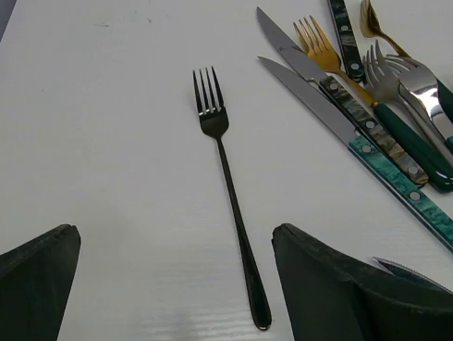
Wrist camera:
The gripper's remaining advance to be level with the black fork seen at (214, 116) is 15.9 centimeters.
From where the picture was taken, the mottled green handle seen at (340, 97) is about 28.7 centimeters away.
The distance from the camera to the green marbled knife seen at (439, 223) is 22.6 centimeters.
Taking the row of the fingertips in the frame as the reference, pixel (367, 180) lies above it.
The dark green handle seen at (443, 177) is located 19.7 centimeters from the end effector's fingertips.
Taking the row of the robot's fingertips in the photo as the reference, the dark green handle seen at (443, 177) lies above it.
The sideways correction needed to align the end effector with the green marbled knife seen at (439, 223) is 16.4 centimeters to the right.
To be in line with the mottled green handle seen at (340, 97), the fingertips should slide 12.8 centimeters to the right.
